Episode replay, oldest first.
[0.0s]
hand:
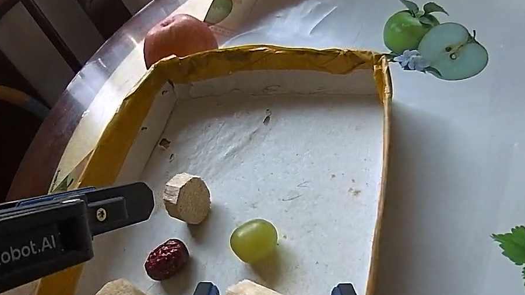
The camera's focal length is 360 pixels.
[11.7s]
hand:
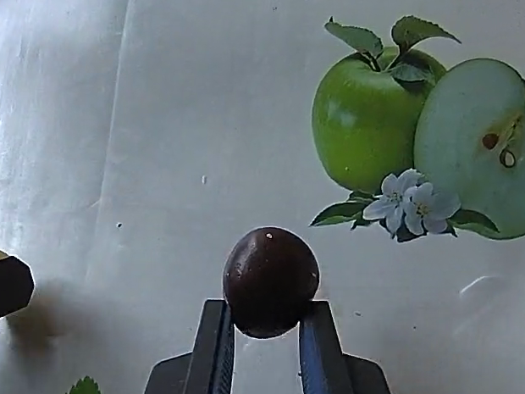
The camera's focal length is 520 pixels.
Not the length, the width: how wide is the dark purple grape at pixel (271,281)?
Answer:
Best guess: 1 inch.
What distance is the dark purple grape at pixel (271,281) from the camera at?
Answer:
5 inches from the camera.
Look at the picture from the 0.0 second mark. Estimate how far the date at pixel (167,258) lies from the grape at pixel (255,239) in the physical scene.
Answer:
My estimate is 2 inches.
